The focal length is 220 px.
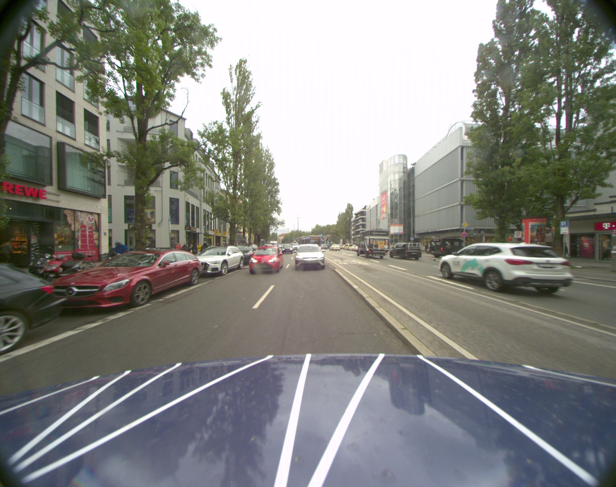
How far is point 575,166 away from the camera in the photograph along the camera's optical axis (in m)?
13.5

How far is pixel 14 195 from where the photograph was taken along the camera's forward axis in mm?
11961

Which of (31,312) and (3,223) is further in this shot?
(3,223)

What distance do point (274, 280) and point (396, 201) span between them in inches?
1945

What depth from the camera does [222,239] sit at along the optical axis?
52.5m

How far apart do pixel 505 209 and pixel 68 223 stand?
35.7 m

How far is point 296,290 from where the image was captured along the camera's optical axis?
25.8 feet

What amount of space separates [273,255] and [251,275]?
69.9 inches

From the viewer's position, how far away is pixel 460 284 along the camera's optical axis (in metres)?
9.01

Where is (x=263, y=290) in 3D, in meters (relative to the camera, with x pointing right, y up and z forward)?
(-1.67, -1.65, 7.98)

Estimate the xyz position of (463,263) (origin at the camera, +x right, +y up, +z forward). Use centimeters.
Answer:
(629, -70, 881)

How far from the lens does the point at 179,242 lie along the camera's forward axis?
2950 cm

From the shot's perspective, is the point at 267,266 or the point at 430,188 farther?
the point at 430,188

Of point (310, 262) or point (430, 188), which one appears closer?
point (310, 262)

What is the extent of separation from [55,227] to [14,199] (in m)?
2.19

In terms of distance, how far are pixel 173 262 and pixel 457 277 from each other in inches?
439

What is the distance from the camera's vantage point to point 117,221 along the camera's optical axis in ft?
89.5

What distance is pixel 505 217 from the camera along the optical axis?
2044 cm

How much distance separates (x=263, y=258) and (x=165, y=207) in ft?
77.8

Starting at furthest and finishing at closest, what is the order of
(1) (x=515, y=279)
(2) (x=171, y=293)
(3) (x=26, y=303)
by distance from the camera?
(2) (x=171, y=293)
(1) (x=515, y=279)
(3) (x=26, y=303)

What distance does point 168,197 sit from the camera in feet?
93.2

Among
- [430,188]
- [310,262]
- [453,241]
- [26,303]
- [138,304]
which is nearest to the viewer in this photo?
[26,303]

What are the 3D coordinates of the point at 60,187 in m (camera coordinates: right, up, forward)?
(-16.50, 3.83, 14.34)
